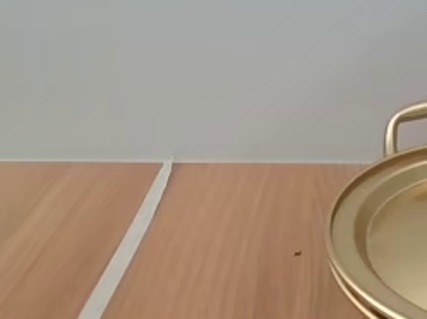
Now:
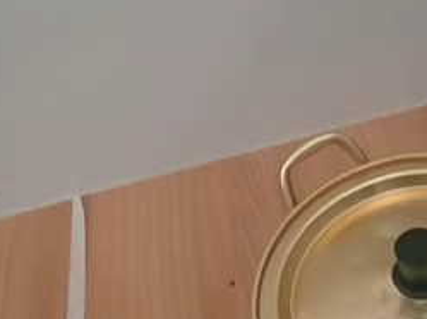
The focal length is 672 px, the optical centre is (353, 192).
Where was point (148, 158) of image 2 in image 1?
[249, 141]
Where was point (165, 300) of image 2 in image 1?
[224, 253]
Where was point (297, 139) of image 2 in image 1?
hidden
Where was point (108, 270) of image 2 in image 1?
[177, 219]
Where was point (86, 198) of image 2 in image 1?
[177, 165]
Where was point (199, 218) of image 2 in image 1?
[281, 201]
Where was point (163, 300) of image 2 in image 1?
[222, 253]
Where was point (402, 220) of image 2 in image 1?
out of view
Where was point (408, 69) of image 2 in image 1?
out of view
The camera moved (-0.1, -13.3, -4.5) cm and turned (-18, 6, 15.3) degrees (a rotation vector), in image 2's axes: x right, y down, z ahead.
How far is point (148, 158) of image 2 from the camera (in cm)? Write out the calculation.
Match in image 1: (249, 141)
Lens distortion: small
Without the rotation = (249, 141) rotated by (18, -6, -15.3) degrees = (125, -42)
Shift in y = -42 − 158 = -200 px
Pixels from centre = -42 − 192 = -234 px
Depth = (focal length × move down − pixels from centre × move ahead) / shift = (672 × (-13.3) − (-234) × (-4.5)) / (-200) = (-8937.6 − 1053) / (-200) = -9990.6 / (-200) = 50.0 cm
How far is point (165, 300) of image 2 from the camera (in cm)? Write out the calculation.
Match in image 1: (224, 253)
Lens distortion: small
Without the rotation = (224, 253) rotated by (18, -6, -15.3) degrees = (140, 84)
Shift in y = 84 − 300 = -216 px
Pixels from centre = 84 − 192 = -108 px
Depth = (focal length × move down − pixels from centre × move ahead) / shift = (672 × (-13.3) − (-108) × (-4.5)) / (-216) = (-8937.6 − 486) / (-216) = -9423.6 / (-216) = 43.6 cm
